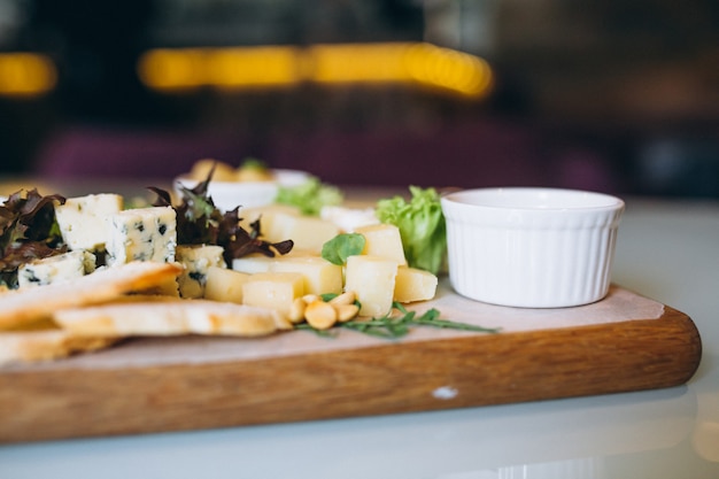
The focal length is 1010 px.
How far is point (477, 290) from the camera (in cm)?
43.5
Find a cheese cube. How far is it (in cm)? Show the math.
Position in the image: (55, 268)
Edge pixels: (17, 277), (94, 259)
Size in the image = sqrt((94 - 17)^2 + (277 - 259)^2) = 79 px
Real size: about 3.2 cm
Distance = focal length * real size / size in the image = 1010 * 3.2 / 79 = 40.9 cm
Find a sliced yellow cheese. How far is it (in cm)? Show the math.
Position in the image: (371, 283)
Edge pixels: (364, 255), (380, 315)
Size in the image = sqrt((380 - 364)^2 + (315 - 255)^2) = 62 px
Real size: about 2.5 cm
Distance = focal length * real size / size in the image = 1010 * 2.5 / 62 = 40.7 cm
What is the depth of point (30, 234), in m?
0.43
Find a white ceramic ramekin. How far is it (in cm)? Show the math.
Position in the image: (531, 245)
Edge pixels: (448, 242), (613, 247)
Size in the image = sqrt((613 - 448)^2 + (247 - 242)^2) = 165 px
Real size: about 6.9 cm
Distance = focal length * real size / size in the image = 1010 * 6.9 / 165 = 42.2 cm
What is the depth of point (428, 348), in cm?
37.8
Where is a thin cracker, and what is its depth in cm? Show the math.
Position in the image: (171, 318)
Edge pixels: (54, 318), (286, 318)
Size in the image = 286 - 54 = 232 px
Real size: about 8.4 cm
Distance = focal length * real size / size in the image = 1010 * 8.4 / 232 = 36.6 cm
